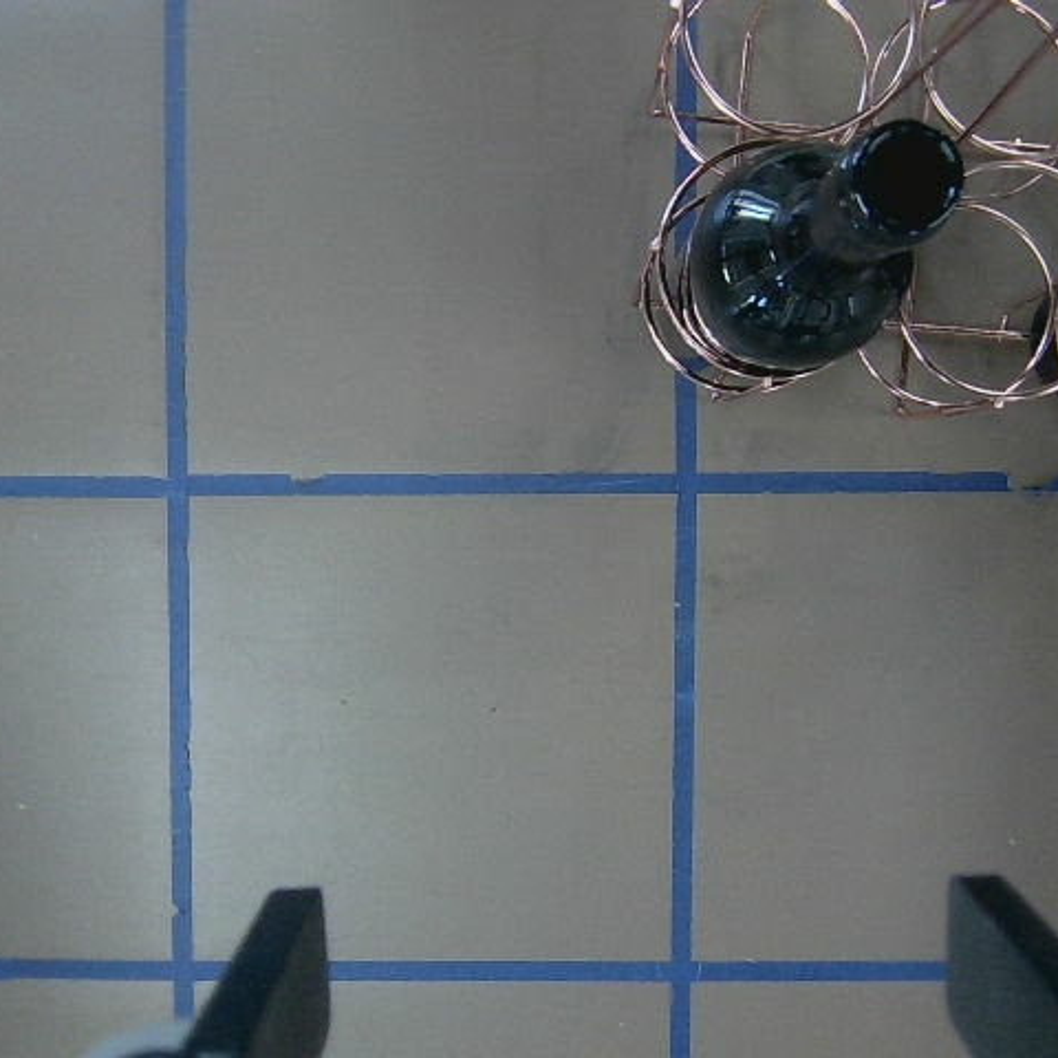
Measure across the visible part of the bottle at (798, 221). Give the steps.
True size ≈ 6.8 cm
Edge pixels: (723, 178), (908, 285)
Apparent size = √((908 - 723)² + (285 - 178)²) = 214 px
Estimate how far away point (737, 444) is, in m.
0.489
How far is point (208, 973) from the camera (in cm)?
50.2
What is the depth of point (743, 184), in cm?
32.4
